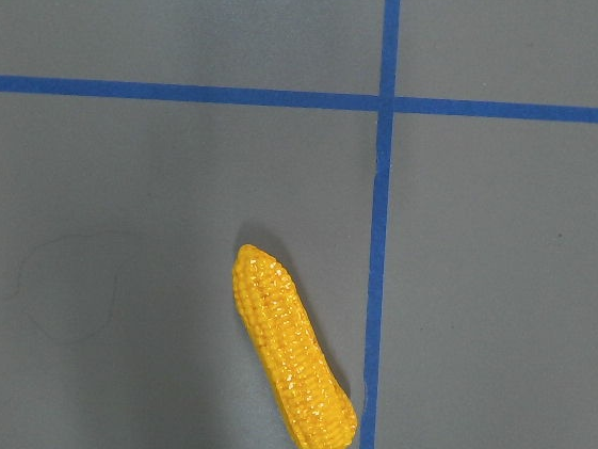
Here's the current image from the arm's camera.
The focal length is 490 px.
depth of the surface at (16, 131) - 11.8in
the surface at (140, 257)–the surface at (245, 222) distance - 2.8in
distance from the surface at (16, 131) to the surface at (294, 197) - 7.0in
